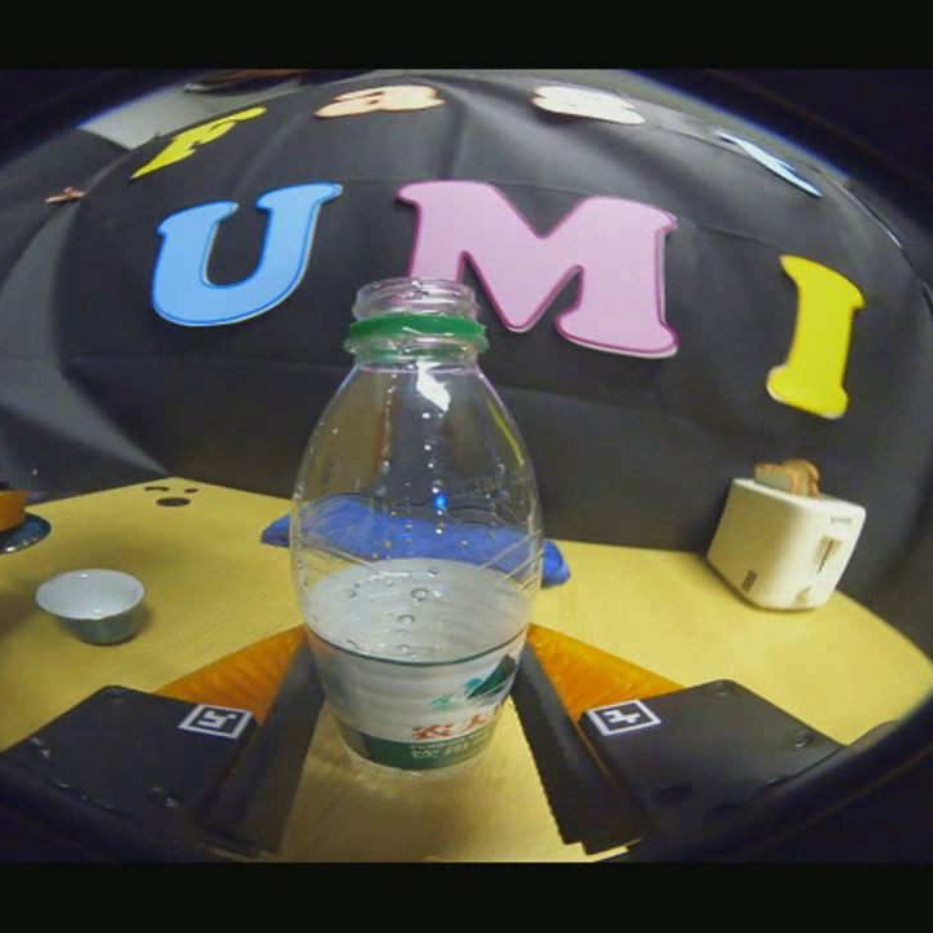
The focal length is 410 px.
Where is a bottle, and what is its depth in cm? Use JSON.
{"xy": [415, 503], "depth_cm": 9.2}
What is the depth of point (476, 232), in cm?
47.7
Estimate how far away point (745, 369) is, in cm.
45.6
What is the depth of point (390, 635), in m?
0.094
